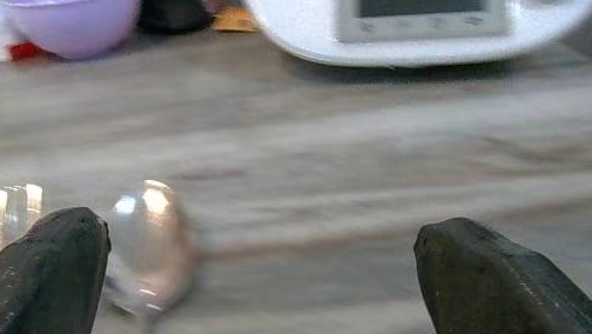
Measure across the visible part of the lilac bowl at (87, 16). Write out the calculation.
Real size ≈ 12.4 cm
Opposite edges: (16, 26), (138, 10)
Size in the image = √((138 − 16)² + (26 − 10)²) = 123 px
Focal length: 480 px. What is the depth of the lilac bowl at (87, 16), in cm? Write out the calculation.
Distance from the camera = focal length × real size ÷ size in the image = 480 × 12.4 ÷ 123 = 48.4 cm
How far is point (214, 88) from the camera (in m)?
0.39
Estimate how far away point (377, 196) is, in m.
0.24
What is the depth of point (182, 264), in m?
0.21
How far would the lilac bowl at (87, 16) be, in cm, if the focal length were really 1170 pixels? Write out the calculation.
Distance from the camera = focal length × real size ÷ size in the image = 1170 × 12.4 ÷ 123 = 118.0 cm
